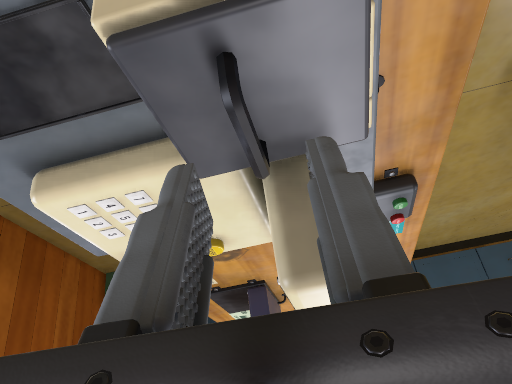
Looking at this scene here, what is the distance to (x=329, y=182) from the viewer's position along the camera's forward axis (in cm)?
11.5

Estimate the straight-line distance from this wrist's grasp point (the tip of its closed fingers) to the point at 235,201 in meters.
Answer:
0.24

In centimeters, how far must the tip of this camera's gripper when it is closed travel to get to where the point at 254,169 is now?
7.2

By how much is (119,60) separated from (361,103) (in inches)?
5.20

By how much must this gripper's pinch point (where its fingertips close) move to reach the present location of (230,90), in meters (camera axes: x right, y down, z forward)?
(-0.012, -0.042, 0.025)

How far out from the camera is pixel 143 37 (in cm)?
17.7

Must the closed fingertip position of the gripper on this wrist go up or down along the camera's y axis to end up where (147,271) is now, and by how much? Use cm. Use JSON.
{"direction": "down", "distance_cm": 2.3}

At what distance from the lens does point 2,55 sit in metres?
0.26

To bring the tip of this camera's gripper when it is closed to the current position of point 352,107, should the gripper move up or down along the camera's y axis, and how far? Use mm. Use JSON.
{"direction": "up", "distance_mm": 46}

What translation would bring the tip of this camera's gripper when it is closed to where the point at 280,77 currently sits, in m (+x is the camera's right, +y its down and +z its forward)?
(0.012, -0.055, 0.053)

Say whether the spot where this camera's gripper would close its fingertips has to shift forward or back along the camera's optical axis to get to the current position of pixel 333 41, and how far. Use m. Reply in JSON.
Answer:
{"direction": "forward", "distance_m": 0.037}

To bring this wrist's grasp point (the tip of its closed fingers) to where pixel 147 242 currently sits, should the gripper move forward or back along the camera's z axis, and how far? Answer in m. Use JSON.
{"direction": "back", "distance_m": 0.044}

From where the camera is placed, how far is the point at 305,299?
0.28m

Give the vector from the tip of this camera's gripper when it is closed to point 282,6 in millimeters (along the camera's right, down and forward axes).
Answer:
(11, -76, 18)

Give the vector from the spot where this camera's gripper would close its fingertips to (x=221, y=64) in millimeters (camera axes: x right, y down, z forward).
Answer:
(-16, -55, 32)

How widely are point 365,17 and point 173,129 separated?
0.12 m

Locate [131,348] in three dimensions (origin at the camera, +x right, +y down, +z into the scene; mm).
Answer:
(-21, 26, 67)

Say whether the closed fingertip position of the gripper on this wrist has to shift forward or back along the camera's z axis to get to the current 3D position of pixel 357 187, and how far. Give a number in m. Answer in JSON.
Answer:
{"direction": "back", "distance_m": 0.043}

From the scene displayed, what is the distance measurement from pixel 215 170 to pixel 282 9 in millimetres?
123

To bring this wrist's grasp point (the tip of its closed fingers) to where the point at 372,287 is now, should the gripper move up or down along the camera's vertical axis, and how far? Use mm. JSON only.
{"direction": "down", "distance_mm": 22}
